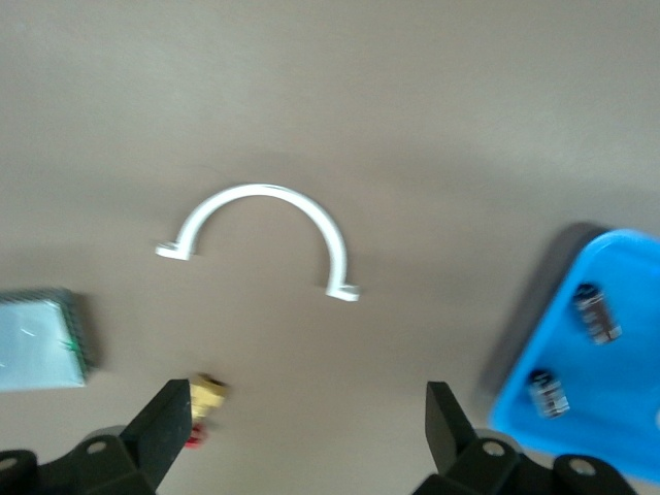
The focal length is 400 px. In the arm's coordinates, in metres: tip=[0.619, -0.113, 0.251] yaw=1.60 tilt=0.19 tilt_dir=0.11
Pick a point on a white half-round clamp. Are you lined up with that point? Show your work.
White half-round clamp: pixel (179, 250)
Spot straight below the gripper: (318, 243)
Gap right in the picture ≈ -0.134 m
Gap up in the picture ≈ 0.003 m
Picture right, in the arm's axes = (cos(yaw), sin(yaw)) = (cos(1.60), sin(1.60)) = (-0.029, 1.000)
Picture up, in the arm's axes = (-sin(yaw), cos(yaw)) = (-1.000, -0.029)
Move = gap right × picture right + gap up × picture up = -0.134 × (-0.029, 1.000) + 0.003 × (-1.000, -0.029) = (0.001, -0.134) m
Target = tip + move = (0.619, -0.113) + (0.001, -0.134) = (0.620, -0.247) m
Distance to move = √(0.001² + (-0.134)²) = 0.134 m
Lined up (within 0.02 m)? 0.134 ≥ 0.02, so no
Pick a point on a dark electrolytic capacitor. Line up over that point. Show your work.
Dark electrolytic capacitor: pixel (590, 299)
Spot straight below the gripper: (318, 243)
Gap right in the picture ≈ 0.272 m
Gap up in the picture ≈ -0.057 m
Picture right, in the arm's axes = (cos(yaw), sin(yaw)) = (cos(1.60), sin(1.60)) = (-0.029, 1.000)
Picture up, in the arm's axes = (-sin(yaw), cos(yaw)) = (-1.000, -0.029)
Move = gap right × picture right + gap up × picture up = 0.272 × (-0.029, 1.000) + (-0.057) × (-1.000, -0.029) = (0.049, 0.274) m
Target = tip + move = (0.619, -0.113) + (0.049, 0.274) = (0.668, 0.161) m
Distance to move = √(0.049² + 0.274²) = 0.278 m
Lined up already (within 0.02 m)? 0.278 ≥ 0.02, so no
